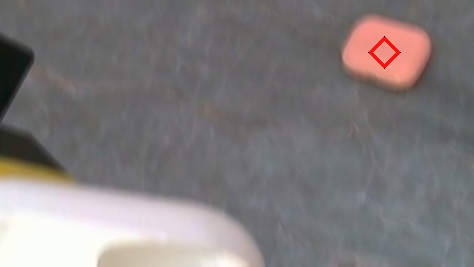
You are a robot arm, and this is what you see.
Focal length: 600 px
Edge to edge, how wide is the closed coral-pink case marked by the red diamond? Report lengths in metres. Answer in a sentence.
In reality, the closed coral-pink case marked by the red diamond is 0.059m wide.
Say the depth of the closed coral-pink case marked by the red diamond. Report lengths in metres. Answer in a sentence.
From the viewpoint of this photo, the closed coral-pink case marked by the red diamond is 0.428m away.
